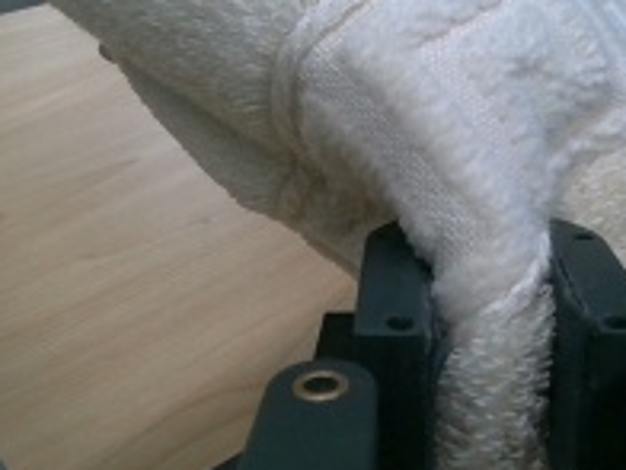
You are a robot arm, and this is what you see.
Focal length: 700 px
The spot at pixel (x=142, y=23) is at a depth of 3.8 inches.
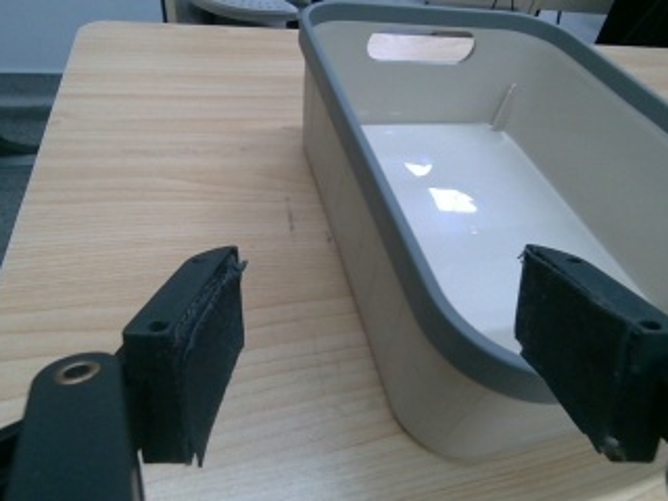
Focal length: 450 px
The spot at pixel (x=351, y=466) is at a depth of 7.2 inches.
